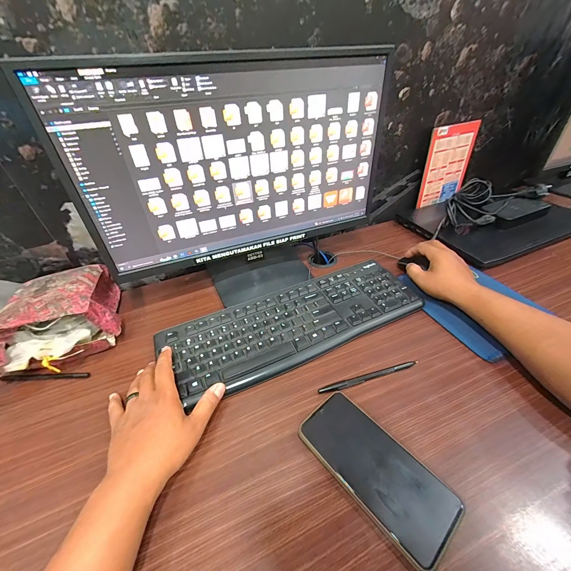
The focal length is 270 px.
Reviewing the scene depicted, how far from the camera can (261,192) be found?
0.469m

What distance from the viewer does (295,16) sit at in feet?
1.425

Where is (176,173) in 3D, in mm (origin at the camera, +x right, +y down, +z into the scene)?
(-161, -165, 403)

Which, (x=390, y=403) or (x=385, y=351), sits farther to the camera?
(x=385, y=351)

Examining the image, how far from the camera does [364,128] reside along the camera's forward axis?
1.558 ft

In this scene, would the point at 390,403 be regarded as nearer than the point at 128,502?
No

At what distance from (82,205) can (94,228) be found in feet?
0.117

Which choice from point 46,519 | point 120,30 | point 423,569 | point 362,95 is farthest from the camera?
point 362,95

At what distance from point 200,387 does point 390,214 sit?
2.098 ft

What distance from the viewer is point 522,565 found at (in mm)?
245

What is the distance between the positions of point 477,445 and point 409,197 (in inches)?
23.65

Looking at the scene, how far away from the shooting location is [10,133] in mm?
387

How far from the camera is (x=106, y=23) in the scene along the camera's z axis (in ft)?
1.186

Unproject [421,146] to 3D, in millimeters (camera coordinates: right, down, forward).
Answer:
(330, -337, 662)

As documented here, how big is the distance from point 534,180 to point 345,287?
2.689 feet

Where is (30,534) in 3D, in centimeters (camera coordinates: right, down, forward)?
(-26.1, 25.5, 28.0)

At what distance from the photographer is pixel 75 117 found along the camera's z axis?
0.328 meters

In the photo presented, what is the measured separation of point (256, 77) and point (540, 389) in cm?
56.3

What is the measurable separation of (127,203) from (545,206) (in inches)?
35.82

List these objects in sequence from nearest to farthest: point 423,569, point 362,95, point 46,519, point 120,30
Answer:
point 423,569 → point 46,519 → point 120,30 → point 362,95

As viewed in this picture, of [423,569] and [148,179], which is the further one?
[148,179]

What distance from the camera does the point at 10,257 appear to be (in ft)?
1.549

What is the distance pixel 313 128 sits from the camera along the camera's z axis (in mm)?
441
